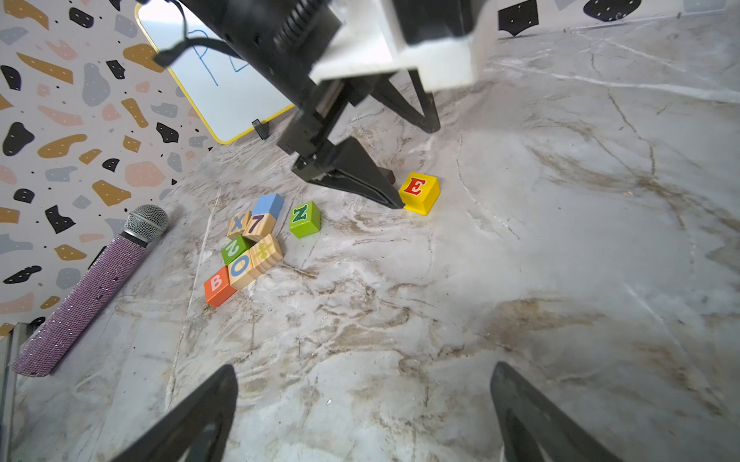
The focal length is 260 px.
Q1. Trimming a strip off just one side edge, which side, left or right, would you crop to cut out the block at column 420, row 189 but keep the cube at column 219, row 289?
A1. right

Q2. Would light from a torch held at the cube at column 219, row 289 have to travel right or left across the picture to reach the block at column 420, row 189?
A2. right

